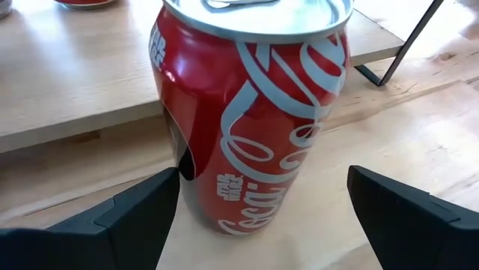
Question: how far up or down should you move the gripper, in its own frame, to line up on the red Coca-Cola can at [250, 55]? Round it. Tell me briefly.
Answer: Should be 0.05 m up.

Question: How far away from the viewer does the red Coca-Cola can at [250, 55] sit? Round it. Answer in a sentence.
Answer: It's about 0.07 m away.

